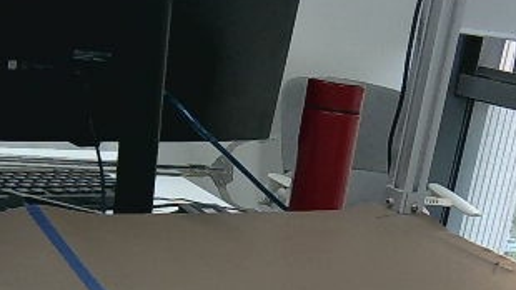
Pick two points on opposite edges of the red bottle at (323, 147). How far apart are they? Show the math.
Actual size ~ 6.1 cm
Edges: (298, 143), (354, 152)
Size in pixels = sqrt((354 - 298)**2 + (152 - 143)**2) = 57 px
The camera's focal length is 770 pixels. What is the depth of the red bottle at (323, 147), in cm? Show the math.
Distance from the camera = focal length * actual size / size in pixels = 770 * 6.1 / 57 = 82.4 cm
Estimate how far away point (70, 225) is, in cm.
59.1
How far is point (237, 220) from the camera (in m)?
0.678
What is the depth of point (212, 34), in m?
0.820
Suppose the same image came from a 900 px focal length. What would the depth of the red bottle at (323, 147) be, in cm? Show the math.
Distance from the camera = focal length * actual size / size in pixels = 900 * 6.1 / 57 = 96.3 cm
